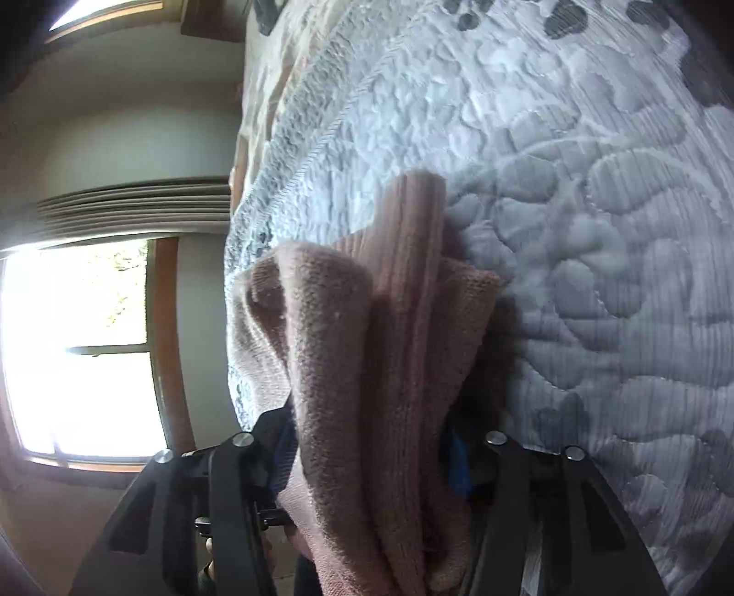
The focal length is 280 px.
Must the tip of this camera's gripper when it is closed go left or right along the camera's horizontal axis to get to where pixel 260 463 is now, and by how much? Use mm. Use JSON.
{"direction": "left", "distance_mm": 33}

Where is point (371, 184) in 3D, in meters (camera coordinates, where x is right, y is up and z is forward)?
(0.004, 0.099, 0.204)

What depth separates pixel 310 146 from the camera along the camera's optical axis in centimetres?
32.6

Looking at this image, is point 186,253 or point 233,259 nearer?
point 233,259

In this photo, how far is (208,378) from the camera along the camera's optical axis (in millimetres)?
1361

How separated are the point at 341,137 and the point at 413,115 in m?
0.128

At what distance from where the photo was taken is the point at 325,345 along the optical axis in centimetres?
8.1

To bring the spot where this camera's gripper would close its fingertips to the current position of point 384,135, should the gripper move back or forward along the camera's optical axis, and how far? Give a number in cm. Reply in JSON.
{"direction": "forward", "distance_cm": 5.1}

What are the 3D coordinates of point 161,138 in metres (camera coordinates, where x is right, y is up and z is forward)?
(-1.284, 1.093, 1.150)

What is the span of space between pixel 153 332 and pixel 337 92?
153.8cm

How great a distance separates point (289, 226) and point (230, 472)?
0.374 metres

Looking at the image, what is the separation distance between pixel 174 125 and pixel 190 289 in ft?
3.692

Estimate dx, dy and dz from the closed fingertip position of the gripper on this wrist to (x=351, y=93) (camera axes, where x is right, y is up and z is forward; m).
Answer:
(-0.017, 0.263, 0.098)

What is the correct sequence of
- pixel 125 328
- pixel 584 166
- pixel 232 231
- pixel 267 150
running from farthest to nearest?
pixel 125 328 > pixel 232 231 > pixel 267 150 > pixel 584 166

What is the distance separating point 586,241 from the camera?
0.225ft

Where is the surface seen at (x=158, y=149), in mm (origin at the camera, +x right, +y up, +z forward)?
(-1269, 996, 1146)

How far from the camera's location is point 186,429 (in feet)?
4.257

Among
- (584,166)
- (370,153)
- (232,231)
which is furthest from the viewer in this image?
(232,231)

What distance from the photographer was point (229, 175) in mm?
1393

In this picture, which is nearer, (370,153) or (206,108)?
(370,153)

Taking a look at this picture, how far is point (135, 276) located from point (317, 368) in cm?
173.3

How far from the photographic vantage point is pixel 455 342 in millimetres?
95

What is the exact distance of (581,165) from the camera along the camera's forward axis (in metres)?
0.063

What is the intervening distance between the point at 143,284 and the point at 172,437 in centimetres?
90.3

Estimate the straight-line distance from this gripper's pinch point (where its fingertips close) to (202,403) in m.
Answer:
1.598

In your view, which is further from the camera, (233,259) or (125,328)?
(125,328)

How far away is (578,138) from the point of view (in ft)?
0.197
